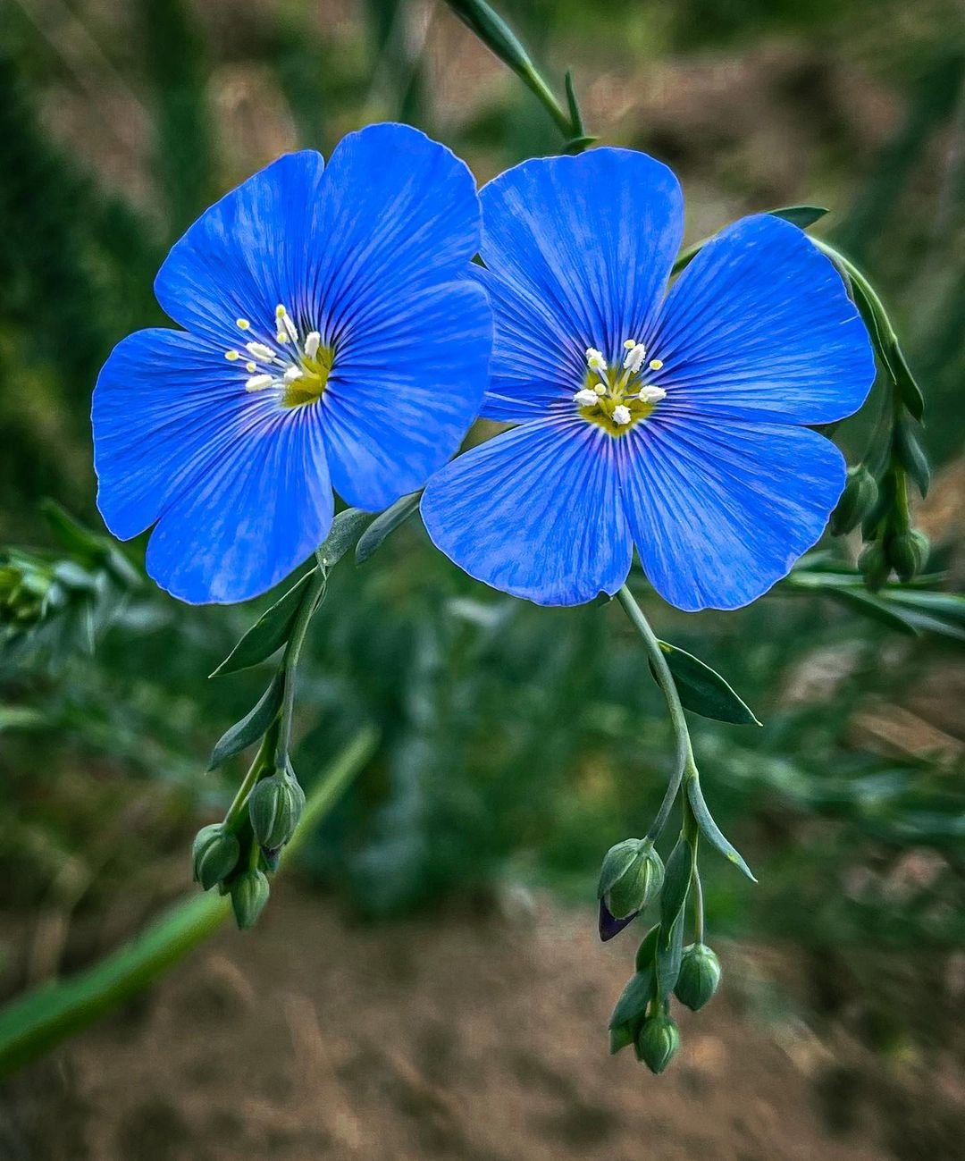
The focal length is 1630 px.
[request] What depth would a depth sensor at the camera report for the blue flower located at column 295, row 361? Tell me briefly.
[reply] Roughly 0.135 m from the viewpoint.
